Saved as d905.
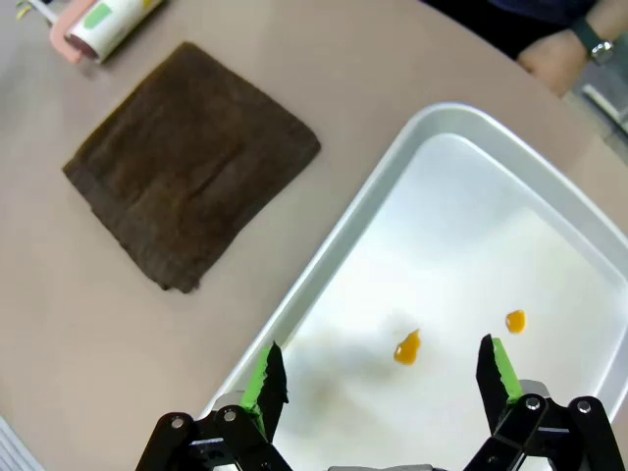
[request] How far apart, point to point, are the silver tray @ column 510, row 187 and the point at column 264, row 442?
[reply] ~265 millimetres
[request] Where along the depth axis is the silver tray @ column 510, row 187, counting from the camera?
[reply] ~254 millimetres
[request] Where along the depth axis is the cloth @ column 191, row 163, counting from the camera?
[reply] ~253 millimetres
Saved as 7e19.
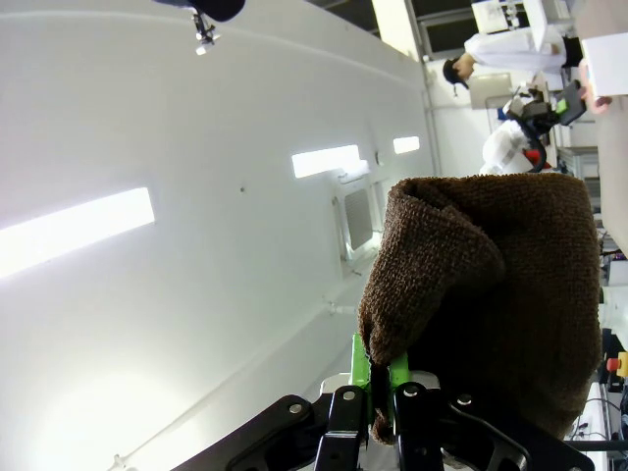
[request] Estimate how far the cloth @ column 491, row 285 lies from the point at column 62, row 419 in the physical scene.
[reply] ~1734 millimetres
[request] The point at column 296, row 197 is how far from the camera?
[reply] ~2528 millimetres
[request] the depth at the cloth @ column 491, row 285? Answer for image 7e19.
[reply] ~112 millimetres
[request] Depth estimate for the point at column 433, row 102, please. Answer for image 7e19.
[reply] ~5287 millimetres
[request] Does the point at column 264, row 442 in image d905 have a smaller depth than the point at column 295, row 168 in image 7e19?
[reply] yep
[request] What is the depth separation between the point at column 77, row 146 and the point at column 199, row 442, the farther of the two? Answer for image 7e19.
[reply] ~474 millimetres
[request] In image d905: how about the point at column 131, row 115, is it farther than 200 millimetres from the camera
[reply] yep
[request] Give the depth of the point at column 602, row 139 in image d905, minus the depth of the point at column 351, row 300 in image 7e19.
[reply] -2802 millimetres
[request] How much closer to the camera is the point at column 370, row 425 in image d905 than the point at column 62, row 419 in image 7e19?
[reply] 946 millimetres
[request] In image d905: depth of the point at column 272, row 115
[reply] ~258 millimetres
